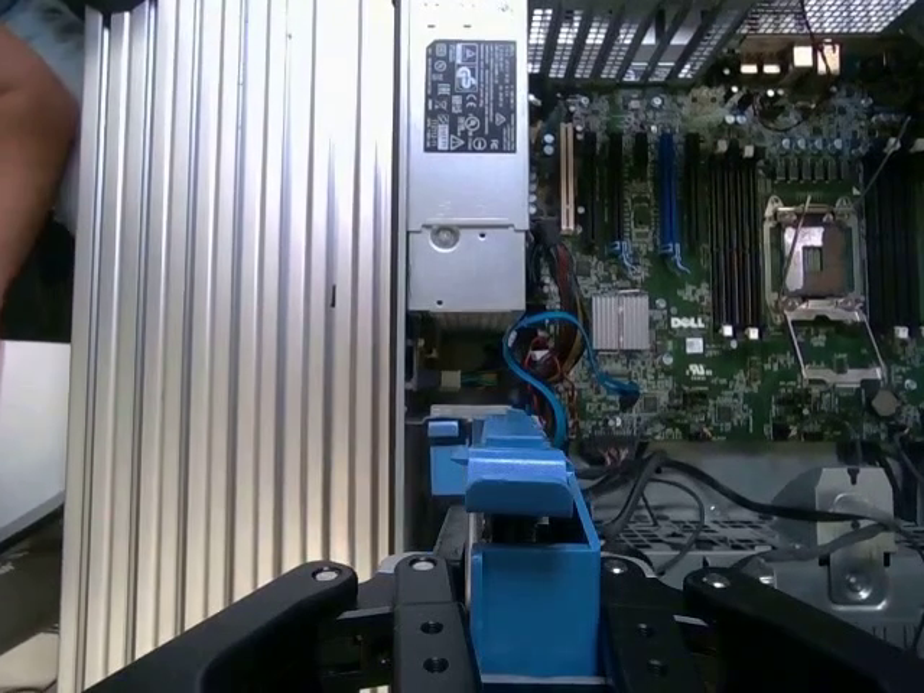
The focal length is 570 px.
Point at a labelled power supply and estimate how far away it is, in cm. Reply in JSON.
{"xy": [465, 159], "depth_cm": 30.7}
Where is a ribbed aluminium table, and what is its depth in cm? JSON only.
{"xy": [231, 318], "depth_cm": 46.4}
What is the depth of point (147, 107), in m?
0.479
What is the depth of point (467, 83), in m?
0.311
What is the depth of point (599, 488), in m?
0.444
